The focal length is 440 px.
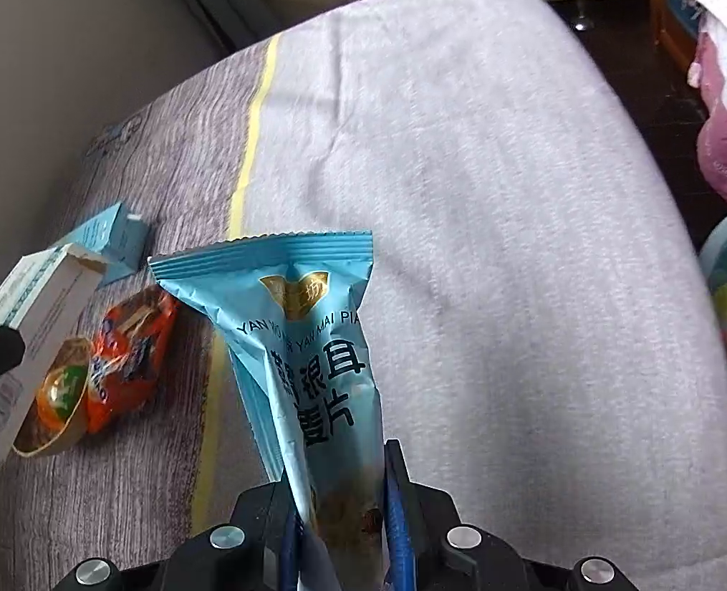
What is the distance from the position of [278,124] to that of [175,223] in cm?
11.1

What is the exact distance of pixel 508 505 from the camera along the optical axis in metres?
0.15

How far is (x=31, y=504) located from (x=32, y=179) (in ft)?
1.60

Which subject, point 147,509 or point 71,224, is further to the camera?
point 71,224

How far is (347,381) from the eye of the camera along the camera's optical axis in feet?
0.34

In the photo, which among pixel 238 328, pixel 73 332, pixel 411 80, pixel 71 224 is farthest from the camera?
pixel 71 224

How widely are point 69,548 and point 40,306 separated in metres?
0.20

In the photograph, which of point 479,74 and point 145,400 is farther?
point 479,74

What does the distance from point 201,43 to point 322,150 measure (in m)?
0.97

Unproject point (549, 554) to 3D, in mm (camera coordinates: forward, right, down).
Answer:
(139, 75, 98)

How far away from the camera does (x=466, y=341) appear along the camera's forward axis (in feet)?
0.63

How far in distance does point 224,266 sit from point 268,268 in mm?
12

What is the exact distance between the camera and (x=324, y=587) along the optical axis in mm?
82

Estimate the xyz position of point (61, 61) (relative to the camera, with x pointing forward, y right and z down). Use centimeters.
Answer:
(56.1, -51.7, -43.3)

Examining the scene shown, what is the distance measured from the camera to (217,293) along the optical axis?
10.7 centimetres

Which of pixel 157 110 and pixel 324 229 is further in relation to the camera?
pixel 157 110

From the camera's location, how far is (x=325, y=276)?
0.375 feet

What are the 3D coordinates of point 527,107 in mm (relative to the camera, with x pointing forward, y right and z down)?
(240, 100, -117)

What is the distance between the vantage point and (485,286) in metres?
0.20

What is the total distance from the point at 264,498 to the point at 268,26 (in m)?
1.12

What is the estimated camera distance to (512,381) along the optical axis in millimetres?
177

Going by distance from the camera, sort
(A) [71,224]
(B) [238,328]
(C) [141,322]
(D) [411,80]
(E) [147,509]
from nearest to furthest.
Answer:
(B) [238,328] < (E) [147,509] < (C) [141,322] < (D) [411,80] < (A) [71,224]

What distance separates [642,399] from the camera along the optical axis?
15.2 centimetres
